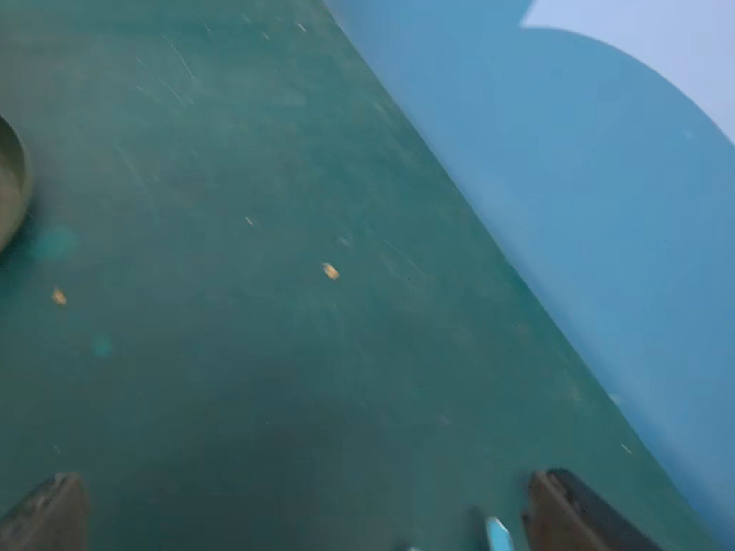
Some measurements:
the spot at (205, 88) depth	12.7 in
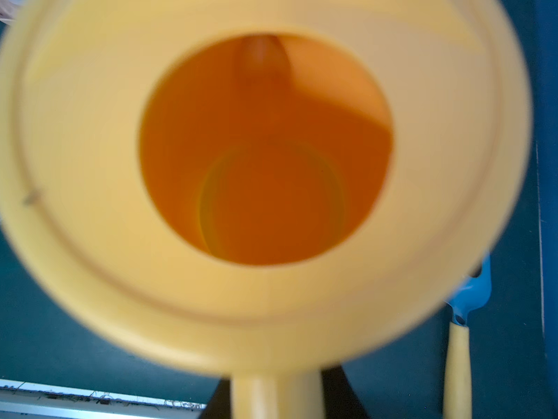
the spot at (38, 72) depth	2.1 in
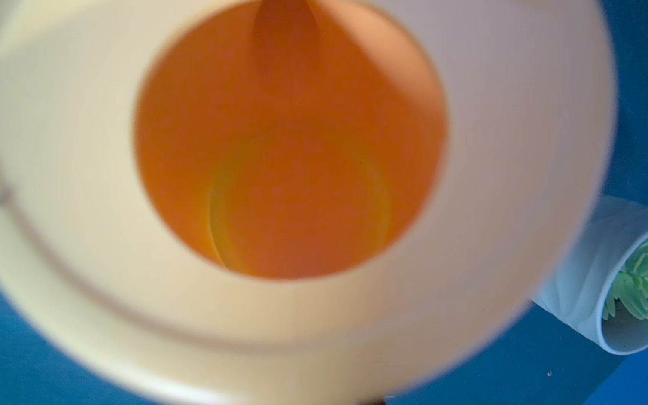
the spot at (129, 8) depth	1.9 in
